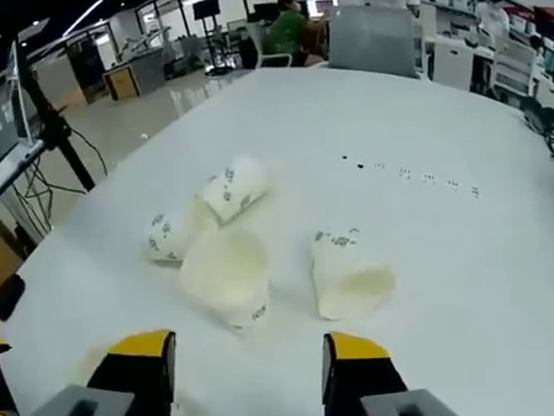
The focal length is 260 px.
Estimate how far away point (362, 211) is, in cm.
31.4
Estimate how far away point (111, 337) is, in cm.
24.5
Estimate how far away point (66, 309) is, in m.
0.282
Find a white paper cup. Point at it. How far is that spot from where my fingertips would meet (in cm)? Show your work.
Where the fingertips would meet: pixel (269, 312), depth ≈ 12.8 cm
White paper cup: pixel (233, 189), depth ≈ 31.5 cm
Ahead = object depth − fingertip depth = 31.5 − 12.8 = 18.7 cm
Right of the fingertips ≈ -2.8 cm
Down from the fingertips ≈ -7.6 cm
Distance = √(ahead² + right² + down²) = √(18.7² + (-2.8)² + (-7.6)²) = 20.4 cm
